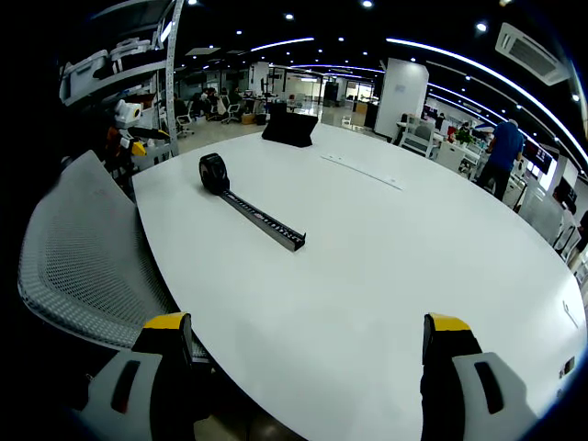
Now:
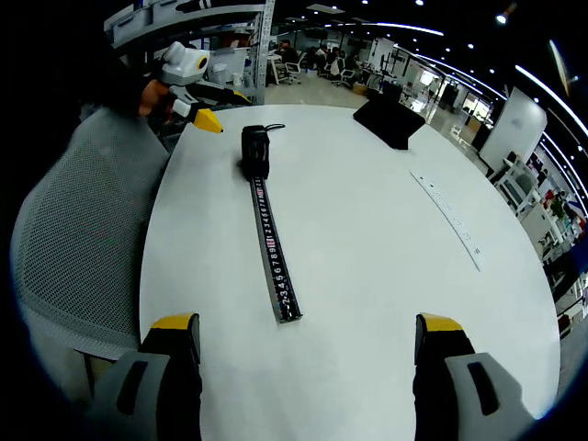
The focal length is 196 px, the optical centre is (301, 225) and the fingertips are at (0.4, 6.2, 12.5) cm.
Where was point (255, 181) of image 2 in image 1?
[224, 192]
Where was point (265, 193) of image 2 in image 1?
[235, 195]
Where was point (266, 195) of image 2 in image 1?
[237, 196]
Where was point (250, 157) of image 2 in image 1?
[214, 176]
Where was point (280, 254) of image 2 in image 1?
[269, 217]
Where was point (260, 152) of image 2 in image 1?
[220, 170]
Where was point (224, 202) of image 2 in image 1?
[208, 211]
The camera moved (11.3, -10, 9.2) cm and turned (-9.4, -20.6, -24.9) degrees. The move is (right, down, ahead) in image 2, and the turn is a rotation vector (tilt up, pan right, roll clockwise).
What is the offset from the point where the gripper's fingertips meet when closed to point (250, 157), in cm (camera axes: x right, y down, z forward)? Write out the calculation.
Match in image 1: (214, 176)
Lens distortion: small
With the camera's turn undone = (214, 176) rotated by (9.4, 20.6, 24.9) degrees = (319, 128)
Shift in x = 319 - 250 = 69 px
Pixels from centre = 319 - 301 = 18 px
Depth = (focal length * move right - pixels from centre * move ahead) / shift = (196 * 11.3 - 18 * 9.2) / 69 = (2214.8 - 165.6) / 69 = 2049.2 / 69 = 29.7 cm
Right of the camera ~ -8.3 cm
Down from the camera ~ -11.0 cm
Offset = (right, down, depth) - fingertips = (-8.3, -11.0, 29.7) - (0.4, 6.2, 12.5) = (-8.7, -17.2, 17.2) cm
Is that point where the fingertips would close? no
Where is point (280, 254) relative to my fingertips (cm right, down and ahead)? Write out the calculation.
Match in image 1: (269, 217)
Lens distortion: small
With the camera's turn undone = (269, 217) rotated by (9.4, 20.6, 24.9) degrees = (352, 187)
Shift in x = 352 - 280 = 72 px
Pixels from centre = 352 - 301 = 51 px
Depth = (focal length * move right - pixels from centre * move ahead) / shift = (196 * 11.3 - 51 * 9.2) / 72 = (2214.8 - 469.2) / 72 = 1745.6 / 72 = 24.2 cm
Right of the camera = (x - centre x) * depth / focal length = (280 - 301) * 24.2 / 196 = -2.6 cm
Down from the camera = (y - centre y) * depth / focal length = (254 - 225) * 24.2 / 196 = 3.6 cm
Offset = (right, down, depth) - fingertips = (-2.6, 3.6, 24.2) - (0.4, 6.2, 12.5) = (-3.0, -2.6, 11.7) cm
Is that point where the fingertips would close? no
